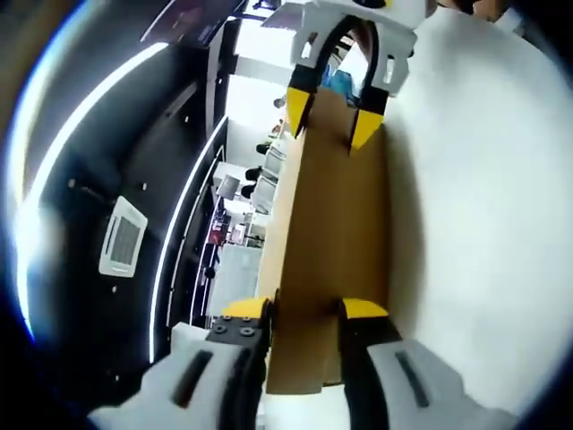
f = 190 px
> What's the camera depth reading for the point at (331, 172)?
Depth: 5.8 in.
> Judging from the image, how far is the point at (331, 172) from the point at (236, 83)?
About 184.4 in.
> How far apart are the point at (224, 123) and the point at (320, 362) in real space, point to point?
roughly 205.8 in
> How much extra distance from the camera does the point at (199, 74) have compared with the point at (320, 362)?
89.4 in, approximately.
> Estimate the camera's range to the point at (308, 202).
Roughly 5.2 in.
